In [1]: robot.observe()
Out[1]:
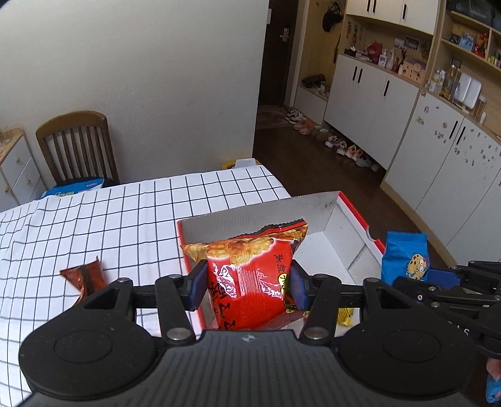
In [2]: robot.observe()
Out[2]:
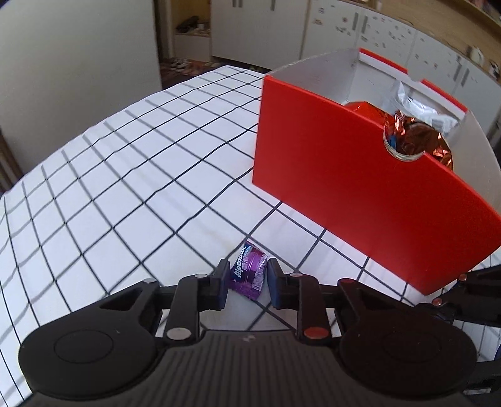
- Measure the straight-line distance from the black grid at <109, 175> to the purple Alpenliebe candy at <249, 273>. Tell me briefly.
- About 178 millimetres, straight-line.
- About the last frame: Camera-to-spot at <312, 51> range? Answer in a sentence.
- Its depth is about 1435 millimetres.
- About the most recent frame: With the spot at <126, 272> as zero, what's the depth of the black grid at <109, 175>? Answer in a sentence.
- The black grid at <109, 175> is farther by 56 millimetres.
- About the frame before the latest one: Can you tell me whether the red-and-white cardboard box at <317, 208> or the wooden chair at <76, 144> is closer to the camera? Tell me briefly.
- The red-and-white cardboard box, it seems.
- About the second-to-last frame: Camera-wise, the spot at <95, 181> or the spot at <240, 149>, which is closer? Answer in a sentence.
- The spot at <95, 181> is nearer the lens.
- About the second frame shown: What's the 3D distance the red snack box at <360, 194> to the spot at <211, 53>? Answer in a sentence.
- I'd say 2413 millimetres.
